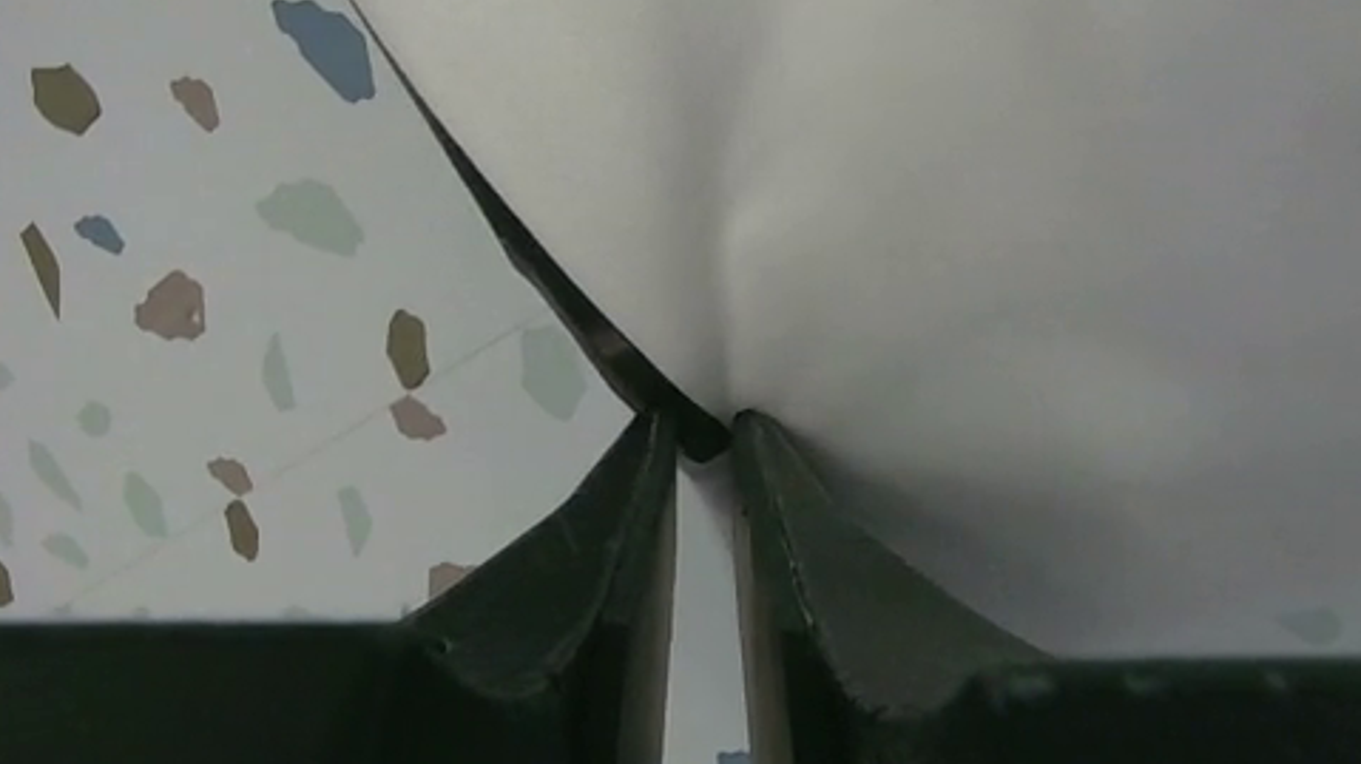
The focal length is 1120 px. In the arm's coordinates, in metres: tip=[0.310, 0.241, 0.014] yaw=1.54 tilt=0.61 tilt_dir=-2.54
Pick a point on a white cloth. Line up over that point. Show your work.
White cloth: pixel (1027, 35)
Going straight down, the gripper lands at: (702, 441)
Error right in the picture ~ 0.036 m
Error up in the picture ~ 0.056 m
Picture right, in the arm's axes = (cos(yaw), sin(yaw)) = (cos(1.54), sin(1.54)) = (0.031, 1.000)
Picture up, in the arm's axes = (-sin(yaw), cos(yaw)) = (-1.000, 0.031)
Move = error right * picture right + error up * picture up = 0.036 * (0.031, 1.000) + 0.056 * (-1.000, 0.031) = (-0.055, 0.038) m
New position = tip + move = (0.310, 0.241) + (-0.055, 0.038) = (0.255, 0.279) m
Length of the move = sqrt((-0.055)**2 + 0.038**2) = 0.067 m
Already lined up (within 0.02 m)? 0.067 >= 0.02, so no
